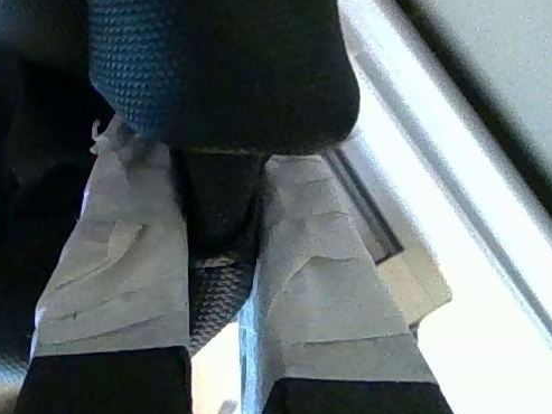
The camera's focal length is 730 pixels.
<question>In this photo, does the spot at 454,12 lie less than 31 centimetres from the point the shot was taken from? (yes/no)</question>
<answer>No.</answer>
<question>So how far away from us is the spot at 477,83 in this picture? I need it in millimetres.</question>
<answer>588</answer>
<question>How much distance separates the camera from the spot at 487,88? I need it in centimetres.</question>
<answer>58.7</answer>
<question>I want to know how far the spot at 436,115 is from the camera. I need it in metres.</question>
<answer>0.577</answer>
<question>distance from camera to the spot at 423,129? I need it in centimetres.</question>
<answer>58.2</answer>
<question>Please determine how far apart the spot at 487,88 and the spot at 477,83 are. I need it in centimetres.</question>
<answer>0.8</answer>
